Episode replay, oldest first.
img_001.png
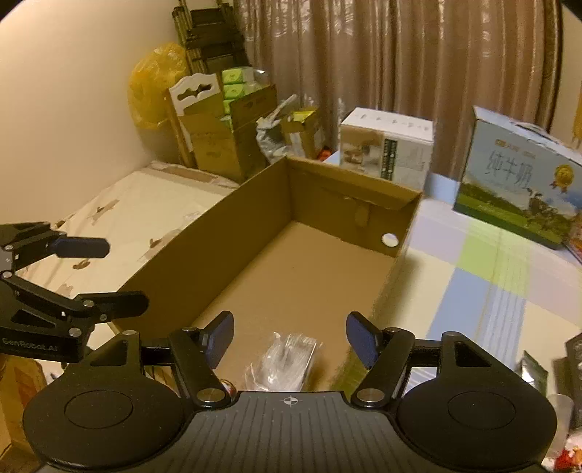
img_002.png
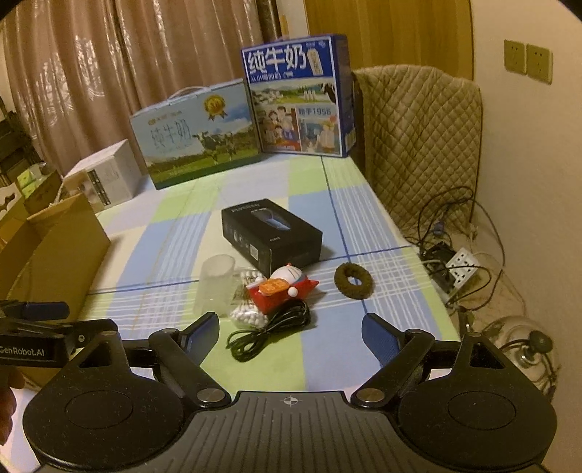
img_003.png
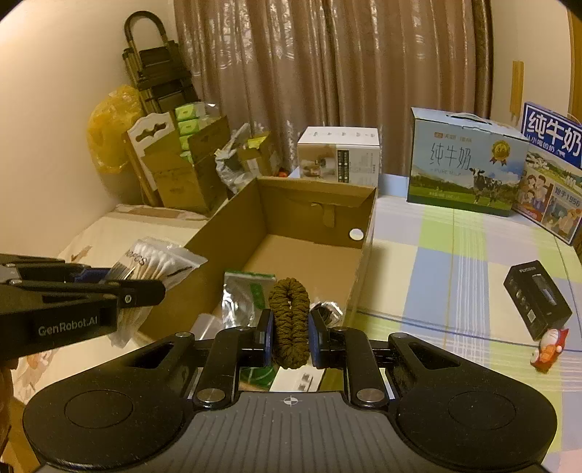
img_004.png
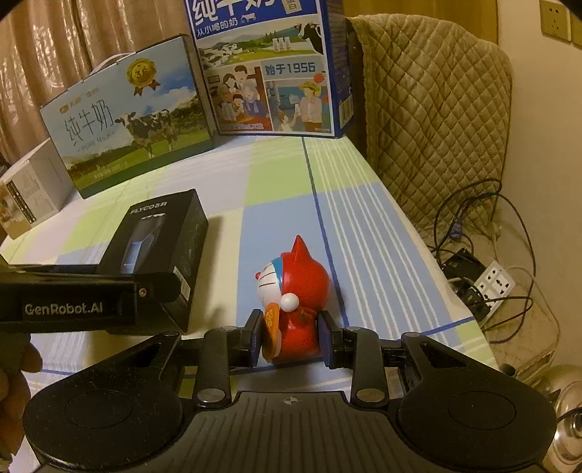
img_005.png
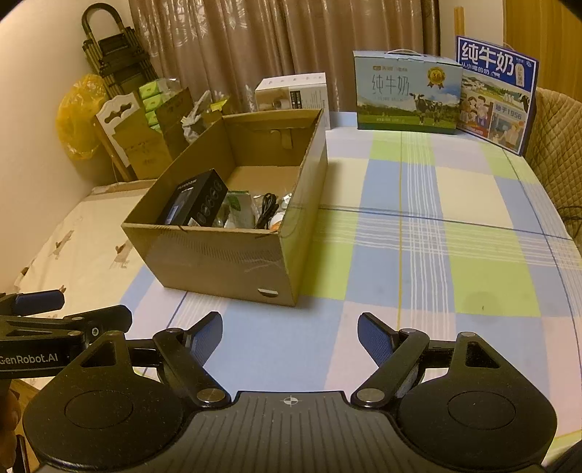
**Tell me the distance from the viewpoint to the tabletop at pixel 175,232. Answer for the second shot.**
461 millimetres.

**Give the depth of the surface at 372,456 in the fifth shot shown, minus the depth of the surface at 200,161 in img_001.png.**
-1143 millimetres.

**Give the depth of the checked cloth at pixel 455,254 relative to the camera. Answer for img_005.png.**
348 millimetres.

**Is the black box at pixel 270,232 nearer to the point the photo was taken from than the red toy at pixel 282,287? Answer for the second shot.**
No.

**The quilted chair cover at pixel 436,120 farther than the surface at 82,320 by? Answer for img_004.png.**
359 millimetres.

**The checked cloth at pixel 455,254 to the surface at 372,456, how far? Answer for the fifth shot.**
385 millimetres.

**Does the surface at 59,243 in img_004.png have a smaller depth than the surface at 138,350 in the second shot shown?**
No.

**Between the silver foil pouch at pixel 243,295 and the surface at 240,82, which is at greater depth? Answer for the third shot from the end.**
The surface at 240,82.

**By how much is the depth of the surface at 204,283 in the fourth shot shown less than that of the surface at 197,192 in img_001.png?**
887 millimetres.

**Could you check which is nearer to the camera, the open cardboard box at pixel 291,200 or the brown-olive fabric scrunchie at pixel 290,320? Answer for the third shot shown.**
The brown-olive fabric scrunchie.

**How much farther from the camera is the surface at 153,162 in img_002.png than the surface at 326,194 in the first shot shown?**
163 millimetres.

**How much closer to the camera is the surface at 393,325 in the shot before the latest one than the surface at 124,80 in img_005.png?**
1095 millimetres.

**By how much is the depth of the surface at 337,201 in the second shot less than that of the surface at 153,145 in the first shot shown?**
924 millimetres.

